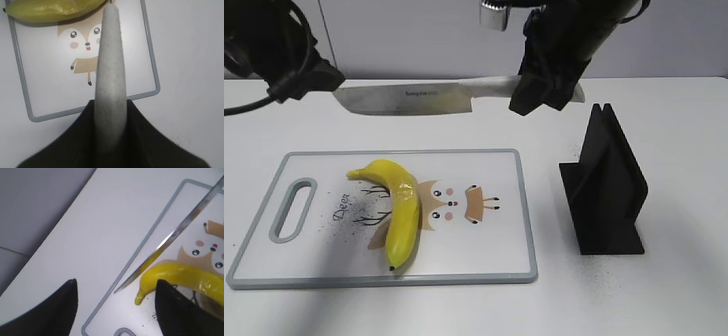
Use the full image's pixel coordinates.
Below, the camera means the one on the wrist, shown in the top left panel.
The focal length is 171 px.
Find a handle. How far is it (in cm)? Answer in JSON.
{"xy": [110, 63], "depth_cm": 9.5}
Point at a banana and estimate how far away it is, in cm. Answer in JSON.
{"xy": [52, 9], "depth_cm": 25.0}
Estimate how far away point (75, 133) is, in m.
0.078
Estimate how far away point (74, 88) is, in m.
0.284
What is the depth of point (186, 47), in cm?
30.7
